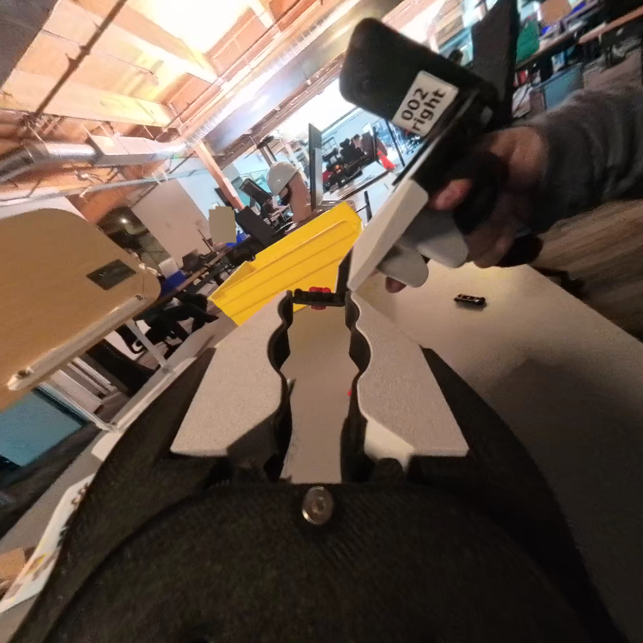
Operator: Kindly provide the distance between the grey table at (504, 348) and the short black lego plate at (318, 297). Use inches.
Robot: 6.1
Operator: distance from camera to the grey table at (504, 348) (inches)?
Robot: 8.0
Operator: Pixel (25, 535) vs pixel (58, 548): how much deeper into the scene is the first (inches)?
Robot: 2.7
